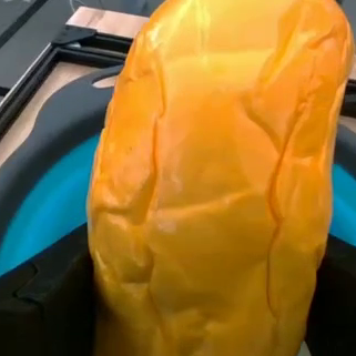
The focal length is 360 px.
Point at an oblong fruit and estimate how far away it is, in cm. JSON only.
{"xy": [220, 169], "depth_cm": 6.6}
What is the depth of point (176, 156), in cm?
6.7
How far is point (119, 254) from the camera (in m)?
0.071
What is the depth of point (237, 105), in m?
0.066
